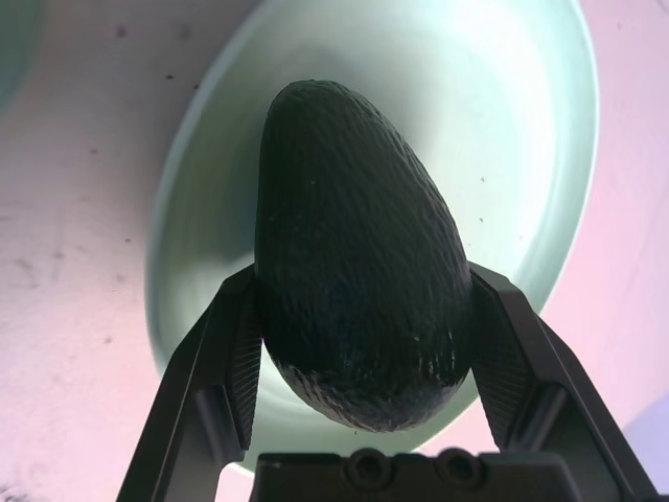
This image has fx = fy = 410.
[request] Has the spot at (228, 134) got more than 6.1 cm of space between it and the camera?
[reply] yes
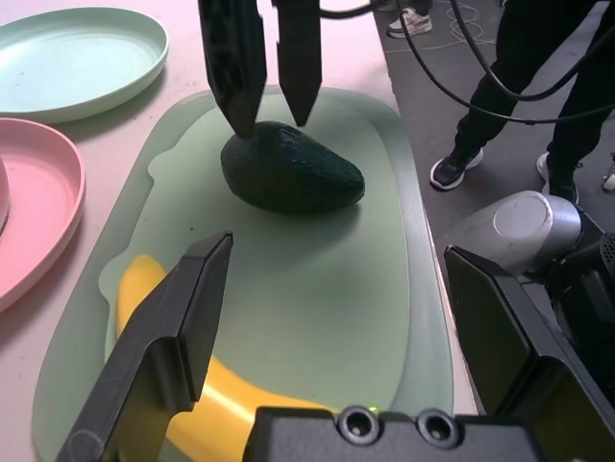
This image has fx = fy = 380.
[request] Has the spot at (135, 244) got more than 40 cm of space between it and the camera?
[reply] no
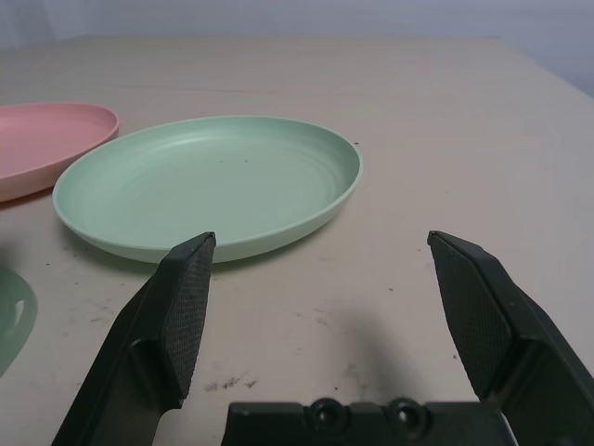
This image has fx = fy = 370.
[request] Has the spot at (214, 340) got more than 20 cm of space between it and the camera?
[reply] no
